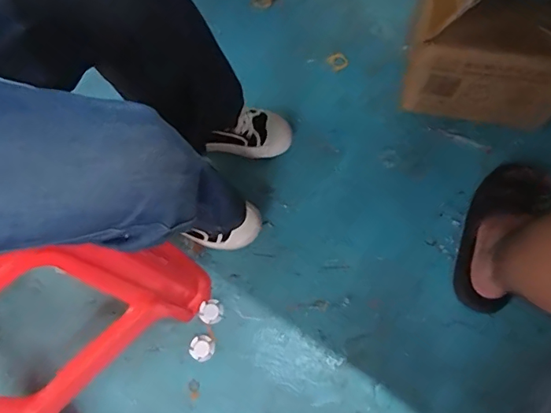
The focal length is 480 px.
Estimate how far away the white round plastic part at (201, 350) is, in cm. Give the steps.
Edge pixels: (202, 334), (202, 362)
Real span: about 4.6 cm
Span in the image = 362 - 334 = 28 px
Depth = focal length * real span / span in the image = 480 * 4.6 / 28 = 78.9 cm
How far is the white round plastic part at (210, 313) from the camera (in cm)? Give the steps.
Edge pixels: (210, 298), (210, 324)
Real span: about 4.4 cm
Span in the image = 324 - 298 = 26 px
Depth = focal length * real span / span in the image = 480 * 4.4 / 26 = 81.2 cm
